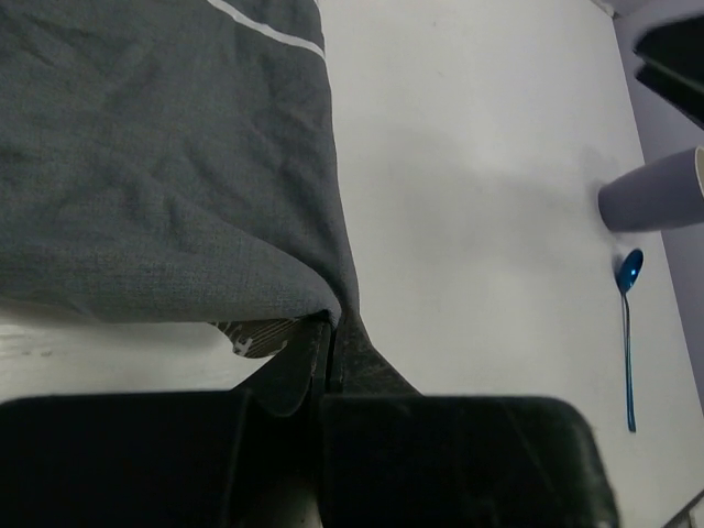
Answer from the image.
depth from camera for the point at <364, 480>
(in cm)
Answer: 3.0 centimeters.
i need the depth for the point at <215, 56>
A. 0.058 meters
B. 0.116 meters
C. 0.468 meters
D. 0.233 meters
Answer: D
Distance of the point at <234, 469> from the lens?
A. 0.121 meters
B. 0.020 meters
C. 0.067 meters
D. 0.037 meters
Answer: D
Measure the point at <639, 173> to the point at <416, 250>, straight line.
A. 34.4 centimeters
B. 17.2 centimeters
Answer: A
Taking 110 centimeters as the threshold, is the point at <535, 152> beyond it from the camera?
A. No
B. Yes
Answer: A
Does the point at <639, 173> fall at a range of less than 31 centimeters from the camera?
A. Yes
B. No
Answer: B
